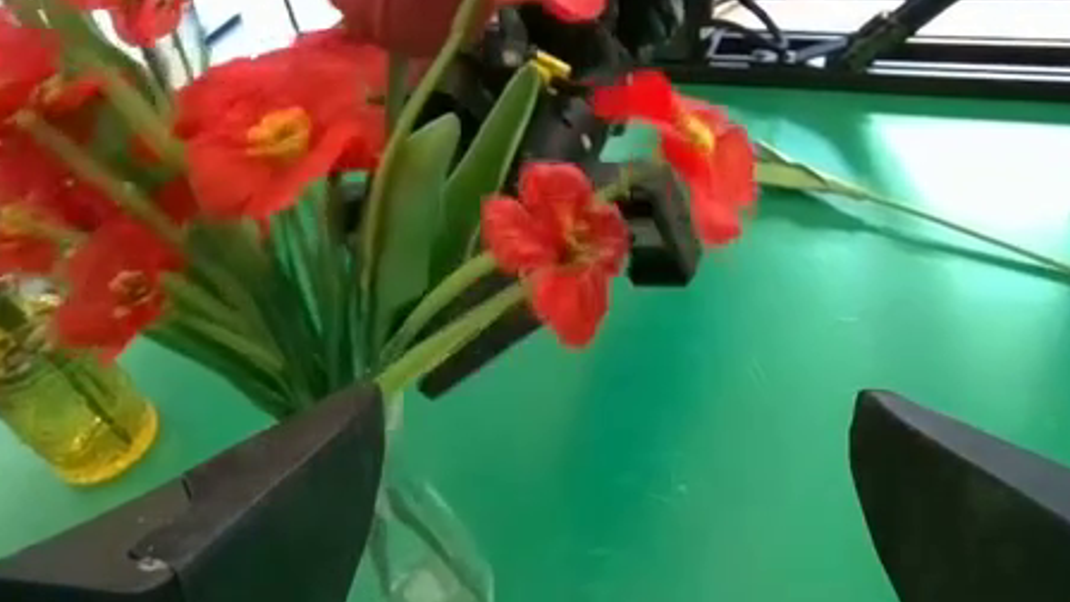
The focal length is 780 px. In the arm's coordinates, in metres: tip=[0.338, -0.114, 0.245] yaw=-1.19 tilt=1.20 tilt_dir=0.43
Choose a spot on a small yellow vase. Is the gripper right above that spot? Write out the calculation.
Small yellow vase: at (58, 404)
Where the gripper would land: below the picture
Error right in the picture ~ -0.292 m
Error up in the picture ~ 0.206 m
Picture right, in the arm's axes = (cos(yaw), sin(yaw)) = (cos(-1.19), sin(-1.19)) = (0.372, -0.928)
Picture up, in the arm's axes = (-sin(yaw), cos(yaw)) = (0.928, 0.372)
Move = error right * picture right + error up * picture up = -0.292 * (0.372, -0.928) + 0.206 * (0.928, 0.372) = (0.083, 0.348) m
Goal = tip + move = (0.338, -0.114) + (0.083, 0.348) = (0.421, 0.234) m
Distance to move = sqrt(0.083**2 + 0.348**2) = 0.358 m
Lined up (within 0.02 m)? 0.358 >= 0.02, so no
